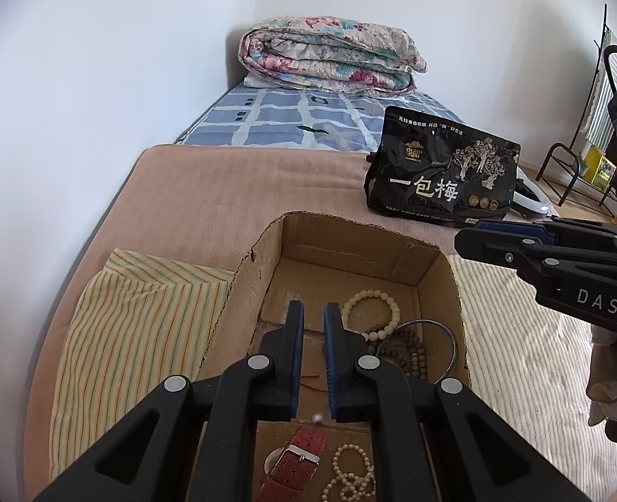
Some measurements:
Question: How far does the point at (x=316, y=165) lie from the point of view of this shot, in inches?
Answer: The point at (x=316, y=165) sits about 17.3 in away.

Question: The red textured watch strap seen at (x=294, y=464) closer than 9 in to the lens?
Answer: yep

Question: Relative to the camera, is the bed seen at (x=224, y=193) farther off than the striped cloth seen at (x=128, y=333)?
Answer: yep

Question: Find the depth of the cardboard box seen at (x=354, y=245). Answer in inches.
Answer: 10.2 in.

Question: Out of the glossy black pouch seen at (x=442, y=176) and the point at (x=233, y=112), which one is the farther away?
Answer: The point at (x=233, y=112).

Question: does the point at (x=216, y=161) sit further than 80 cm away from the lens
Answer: nope

